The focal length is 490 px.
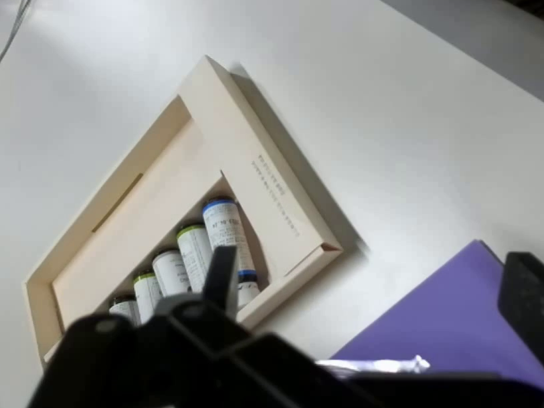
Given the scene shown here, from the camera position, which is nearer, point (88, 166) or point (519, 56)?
point (519, 56)

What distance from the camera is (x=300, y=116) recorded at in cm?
33.3

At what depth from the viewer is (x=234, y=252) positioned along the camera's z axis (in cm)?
15.2

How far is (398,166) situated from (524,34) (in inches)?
3.64

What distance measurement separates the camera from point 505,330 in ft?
0.750

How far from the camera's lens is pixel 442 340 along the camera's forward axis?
9.66 inches

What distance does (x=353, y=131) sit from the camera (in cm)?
30.5

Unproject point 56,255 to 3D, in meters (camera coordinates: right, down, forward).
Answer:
(-0.199, 0.047, 0.456)

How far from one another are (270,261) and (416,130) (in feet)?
0.400

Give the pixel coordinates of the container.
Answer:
(385, 366)

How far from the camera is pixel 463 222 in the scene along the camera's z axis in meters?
0.253

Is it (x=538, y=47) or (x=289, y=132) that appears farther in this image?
(x=289, y=132)

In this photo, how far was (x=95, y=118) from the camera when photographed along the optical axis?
49.5 cm

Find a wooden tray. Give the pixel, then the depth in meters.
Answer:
(250,161), 0.313 meters

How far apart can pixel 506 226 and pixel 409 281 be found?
0.057 meters

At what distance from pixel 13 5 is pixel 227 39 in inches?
17.42

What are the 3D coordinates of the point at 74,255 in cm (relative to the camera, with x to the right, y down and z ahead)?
(-18.5, 4.8, 46.3)

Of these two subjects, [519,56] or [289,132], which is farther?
[289,132]

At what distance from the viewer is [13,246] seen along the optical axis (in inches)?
21.77
